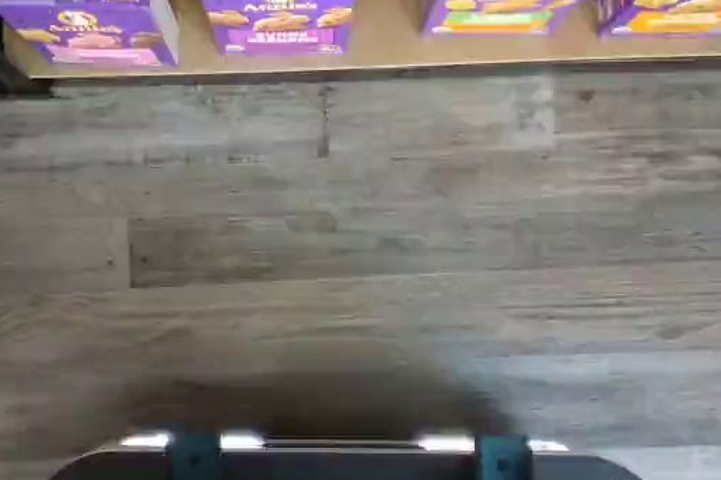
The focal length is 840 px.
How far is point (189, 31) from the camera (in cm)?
92.6
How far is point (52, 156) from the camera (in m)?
1.00
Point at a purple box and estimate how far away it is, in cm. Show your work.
Position in the image: (259, 13)
Edges: (207, 15), (352, 15)
Apparent size = 352 − 207 = 145 px
True size ≈ 13.8 cm
Depth = focal length × true size ÷ apparent size = 840 × 13.8 ÷ 145 = 79.9 cm
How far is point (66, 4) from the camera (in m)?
0.73
